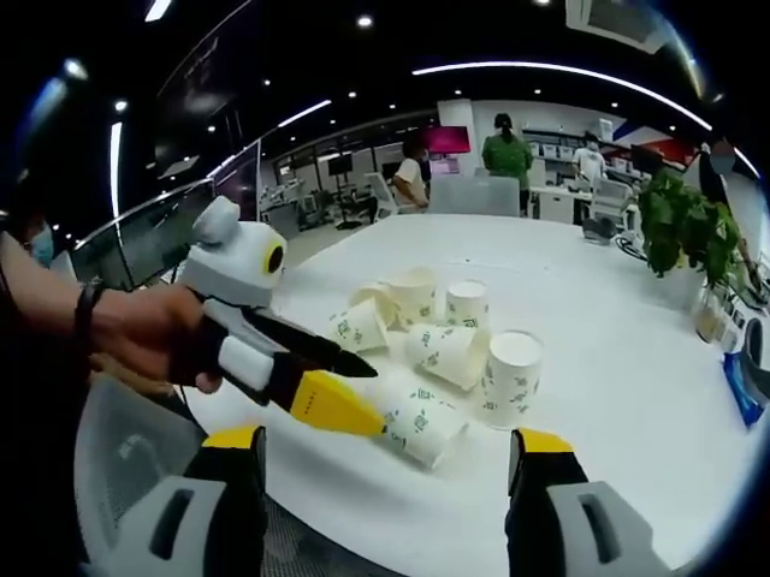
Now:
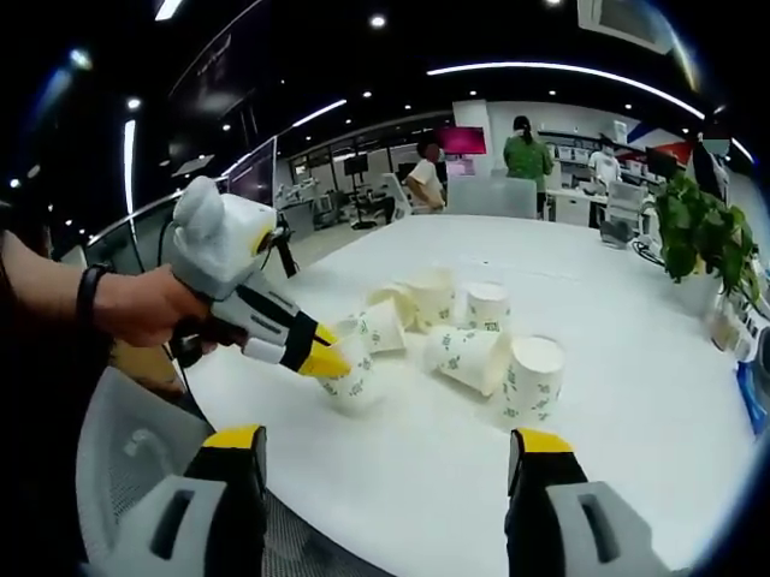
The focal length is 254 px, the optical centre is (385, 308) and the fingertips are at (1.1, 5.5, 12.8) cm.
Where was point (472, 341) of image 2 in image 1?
[450, 338]
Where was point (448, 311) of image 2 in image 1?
[428, 309]
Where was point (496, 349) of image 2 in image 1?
[474, 344]
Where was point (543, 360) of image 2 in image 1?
[520, 354]
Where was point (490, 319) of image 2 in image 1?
[468, 316]
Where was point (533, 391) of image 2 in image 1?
[511, 384]
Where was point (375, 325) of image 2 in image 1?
[357, 324]
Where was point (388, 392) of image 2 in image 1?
[370, 389]
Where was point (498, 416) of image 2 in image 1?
[478, 409]
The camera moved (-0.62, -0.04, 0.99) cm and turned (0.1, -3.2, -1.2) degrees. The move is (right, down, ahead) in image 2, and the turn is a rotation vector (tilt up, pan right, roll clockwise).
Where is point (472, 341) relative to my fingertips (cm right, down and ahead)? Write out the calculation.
In image 1: (450, 338)
Lens distortion: small
Corrected for the turn = (450, 338) rotated by (-0.1, 3.2, 1.2) degrees = (465, 340)
Parallax in x = 465 - 472 = -7 px, too small to triangulate
Depth ≈ 25.8 cm
Right of the camera ≈ 9.2 cm
Down from the camera ≈ 3.6 cm
Offset = (right, down, depth) - fingertips = (9.2, 3.6, 25.8) - (1.1, 5.5, 12.8) = (8.1, -1.9, 13.0) cm
Between the fingers? no
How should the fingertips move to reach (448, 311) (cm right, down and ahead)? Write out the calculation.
In image 1: (428, 309)
Lens distortion: small
Corrected for the turn = (428, 309) rotated by (-0.1, 3.2, 1.2) degrees = (443, 311)
Parallax in x = 443 - 448 = -5 px, too small to triangulate
Depth ≈ 36.0 cm
Right of the camera = (x - centre x) · depth / focal length = (448 - 385) · 36.0 / 254 = 8.9 cm
Down from the camera = (y - centre y) · depth / focal length = (311 - 308) · 36.0 / 254 = 0.4 cm
Offset = (right, down, depth) - fingertips = (8.9, 0.4, 36.0) - (1.1, 5.5, 12.8) = (7.8, -5.1, 23.2) cm
Between the fingers? no
